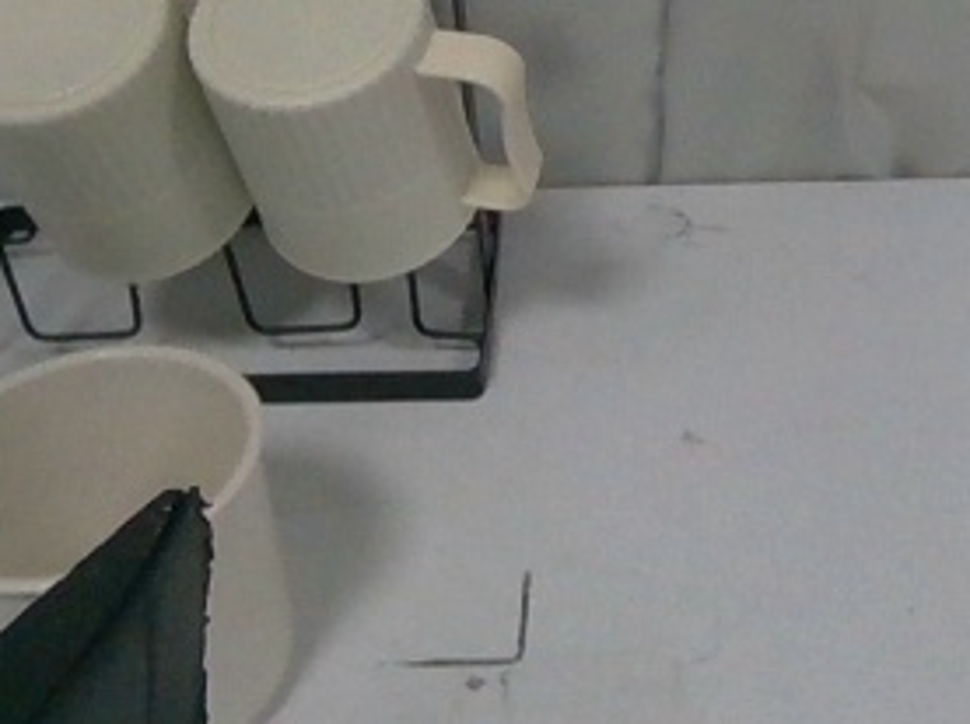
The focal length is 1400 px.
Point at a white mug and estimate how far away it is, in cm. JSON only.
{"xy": [57, 47], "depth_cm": 42.5}
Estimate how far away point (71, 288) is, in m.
0.559
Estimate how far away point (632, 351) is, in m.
0.542
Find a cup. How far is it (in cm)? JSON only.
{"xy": [330, 71], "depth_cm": 42.1}
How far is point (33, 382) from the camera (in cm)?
39.9
